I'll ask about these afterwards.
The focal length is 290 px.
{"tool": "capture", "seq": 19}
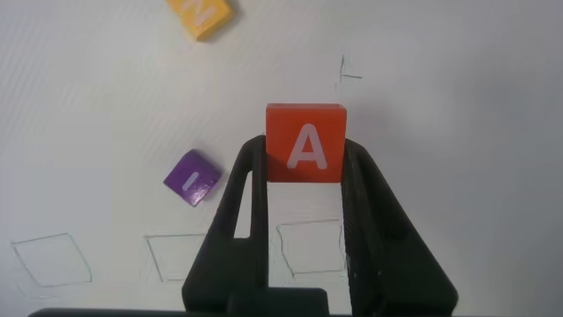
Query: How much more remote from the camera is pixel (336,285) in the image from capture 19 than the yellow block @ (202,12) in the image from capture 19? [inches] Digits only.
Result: 2.7
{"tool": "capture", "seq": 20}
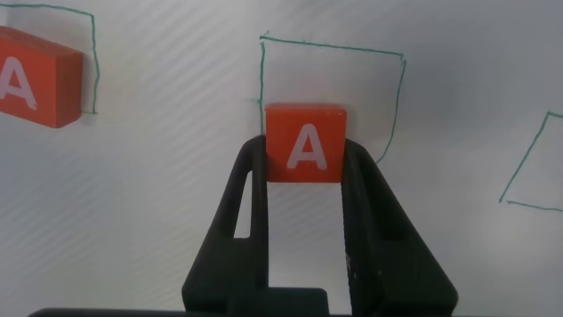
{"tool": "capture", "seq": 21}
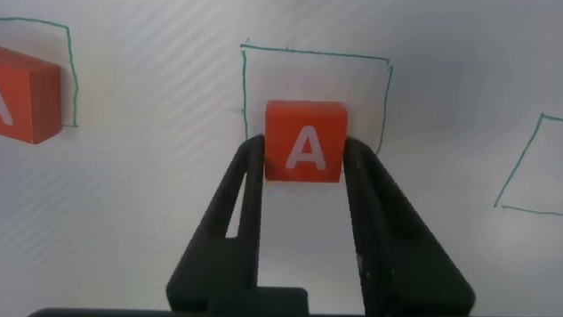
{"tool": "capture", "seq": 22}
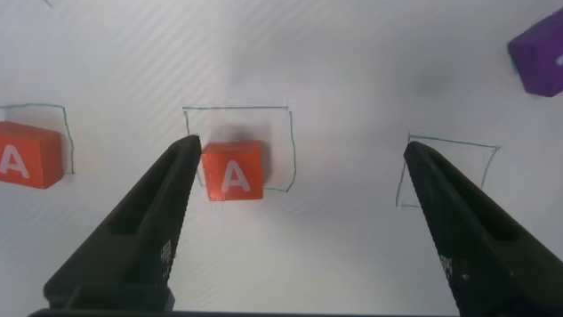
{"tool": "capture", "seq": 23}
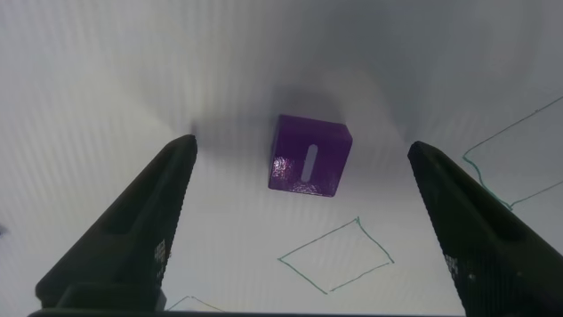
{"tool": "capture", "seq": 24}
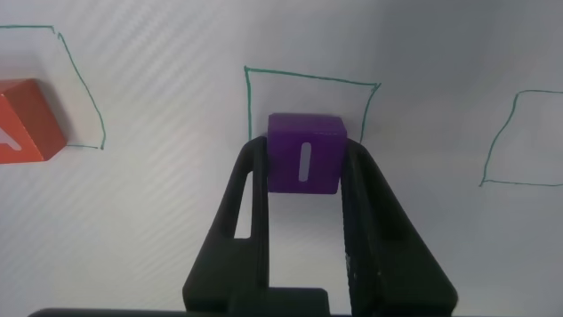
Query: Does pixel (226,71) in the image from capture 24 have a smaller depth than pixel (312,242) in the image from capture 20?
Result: Yes.
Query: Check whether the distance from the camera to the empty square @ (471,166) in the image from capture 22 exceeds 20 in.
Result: No.
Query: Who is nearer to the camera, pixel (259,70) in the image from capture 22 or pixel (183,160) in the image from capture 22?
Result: pixel (183,160) in the image from capture 22
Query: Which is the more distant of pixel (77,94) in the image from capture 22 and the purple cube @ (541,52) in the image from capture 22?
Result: pixel (77,94) in the image from capture 22
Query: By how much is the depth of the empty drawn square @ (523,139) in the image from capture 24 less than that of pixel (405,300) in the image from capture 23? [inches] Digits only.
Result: 2.4
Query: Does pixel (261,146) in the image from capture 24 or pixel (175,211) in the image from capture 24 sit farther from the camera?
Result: pixel (175,211) in the image from capture 24
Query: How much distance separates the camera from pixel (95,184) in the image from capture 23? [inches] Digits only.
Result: 5.6
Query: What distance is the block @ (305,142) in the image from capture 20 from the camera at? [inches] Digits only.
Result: 4.4
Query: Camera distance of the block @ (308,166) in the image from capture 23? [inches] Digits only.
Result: 4.7
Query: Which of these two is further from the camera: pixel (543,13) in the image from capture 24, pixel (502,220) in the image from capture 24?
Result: pixel (502,220) in the image from capture 24
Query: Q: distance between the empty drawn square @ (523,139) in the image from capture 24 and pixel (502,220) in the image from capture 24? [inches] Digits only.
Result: 2.1
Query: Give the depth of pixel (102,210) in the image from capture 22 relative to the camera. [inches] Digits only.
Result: 7.0
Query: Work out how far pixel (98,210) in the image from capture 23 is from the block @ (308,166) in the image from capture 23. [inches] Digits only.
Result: 4.6
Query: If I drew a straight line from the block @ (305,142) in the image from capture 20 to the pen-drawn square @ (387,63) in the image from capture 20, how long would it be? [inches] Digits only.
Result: 1.8
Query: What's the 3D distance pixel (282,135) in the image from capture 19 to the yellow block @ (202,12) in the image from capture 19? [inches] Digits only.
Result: 4.3
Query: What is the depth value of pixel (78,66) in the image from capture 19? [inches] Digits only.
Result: 8.0
